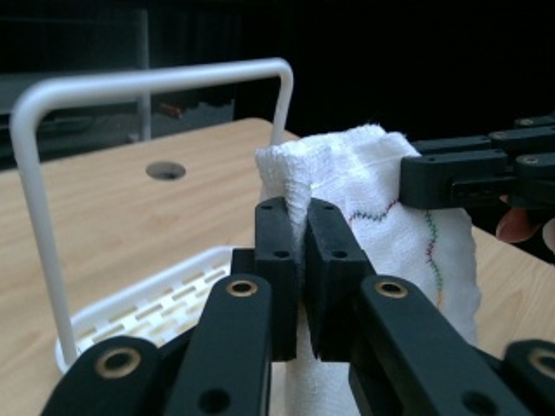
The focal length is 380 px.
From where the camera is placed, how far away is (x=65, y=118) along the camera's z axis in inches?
77.12

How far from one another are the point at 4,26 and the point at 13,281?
173.2 centimetres

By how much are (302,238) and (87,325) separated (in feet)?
0.721

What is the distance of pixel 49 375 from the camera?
0.765 feet

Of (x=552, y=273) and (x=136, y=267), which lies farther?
(x=552, y=273)

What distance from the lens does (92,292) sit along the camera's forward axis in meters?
0.293

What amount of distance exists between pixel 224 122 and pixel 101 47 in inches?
32.42

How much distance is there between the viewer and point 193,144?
0.548 m

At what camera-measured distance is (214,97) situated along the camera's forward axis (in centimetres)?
256.2

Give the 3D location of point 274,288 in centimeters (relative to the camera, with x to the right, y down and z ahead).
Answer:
(-0.1, 1.6, 7.7)

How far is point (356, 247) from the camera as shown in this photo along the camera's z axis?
8.0cm

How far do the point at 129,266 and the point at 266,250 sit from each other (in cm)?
28.1

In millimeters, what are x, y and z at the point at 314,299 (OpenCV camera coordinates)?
(8, 20, 83)

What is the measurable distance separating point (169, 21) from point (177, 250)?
6.931 ft

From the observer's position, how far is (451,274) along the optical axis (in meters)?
0.177

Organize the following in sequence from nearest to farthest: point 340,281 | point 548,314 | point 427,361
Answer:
point 427,361 → point 340,281 → point 548,314

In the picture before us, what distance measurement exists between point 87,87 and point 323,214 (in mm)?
106

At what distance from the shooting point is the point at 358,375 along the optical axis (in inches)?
2.83

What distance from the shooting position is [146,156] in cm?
49.3

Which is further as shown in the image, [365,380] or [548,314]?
[548,314]

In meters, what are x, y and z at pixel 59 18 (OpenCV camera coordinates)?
(-0.981, -0.857, 1.621)

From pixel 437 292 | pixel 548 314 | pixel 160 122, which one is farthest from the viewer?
pixel 160 122

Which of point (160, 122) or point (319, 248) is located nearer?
point (319, 248)
